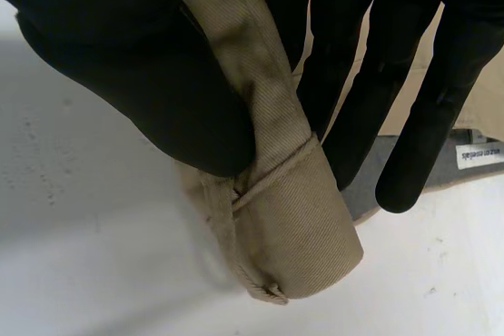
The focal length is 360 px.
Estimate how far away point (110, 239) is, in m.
0.14
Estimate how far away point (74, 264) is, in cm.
13.6
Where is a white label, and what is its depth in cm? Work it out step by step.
Pixel: (480, 154)
Endpoints: (481, 143), (484, 166)
Span in pixels = sqrt((484 - 481)^2 + (166 - 143)^2) = 23 px
True span: about 1.8 cm
Distance from the camera = focal length * true span / span in pixels = 360 * 1.8 / 23 = 28.2 cm
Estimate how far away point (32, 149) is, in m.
0.13
